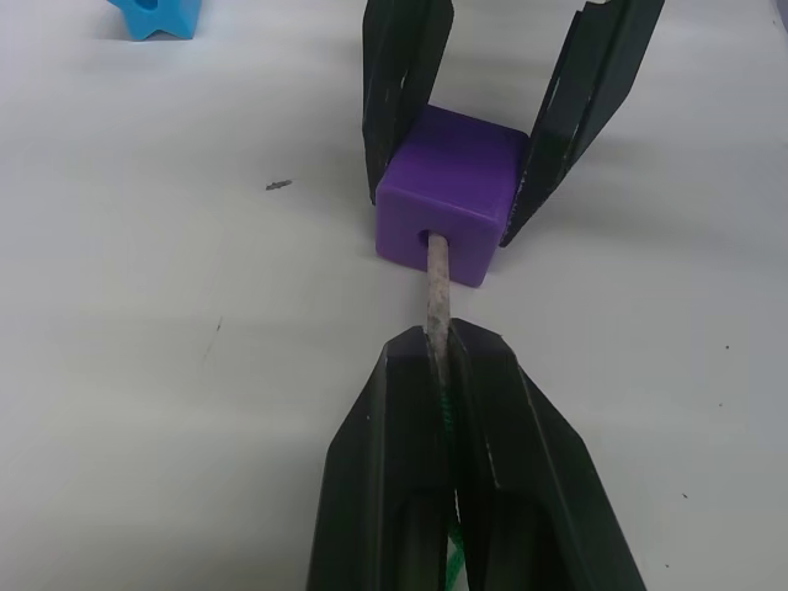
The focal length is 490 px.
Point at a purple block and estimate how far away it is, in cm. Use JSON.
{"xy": [447, 192], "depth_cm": 10.6}
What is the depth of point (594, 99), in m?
0.10
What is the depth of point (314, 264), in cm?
12.4
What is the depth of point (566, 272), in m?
0.12
